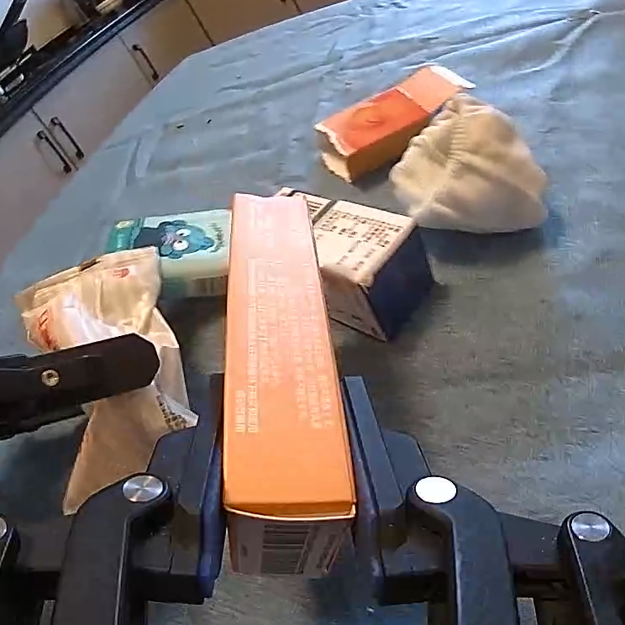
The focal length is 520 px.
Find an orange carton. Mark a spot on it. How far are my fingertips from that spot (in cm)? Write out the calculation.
Where the fingertips would meet: at (283, 396), depth ≈ 12.9 cm
Orange carton: at (287, 447), depth ≈ 8.9 cm
Forward = object depth − fingertip depth = 8.9 − 12.9 = -4.0 cm
Right of the fingertips ≈ 0.0 cm
Down from the fingertips ≈ -0.2 cm
Distance = √(forward² + right² + down²) = √((-4.0)² + 0.0² + (-0.2)²) = 4.0 cm
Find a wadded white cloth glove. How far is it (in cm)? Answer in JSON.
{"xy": [464, 174], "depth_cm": 18.1}
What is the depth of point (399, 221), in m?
0.18
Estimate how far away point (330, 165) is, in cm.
29.9
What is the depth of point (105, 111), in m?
1.30
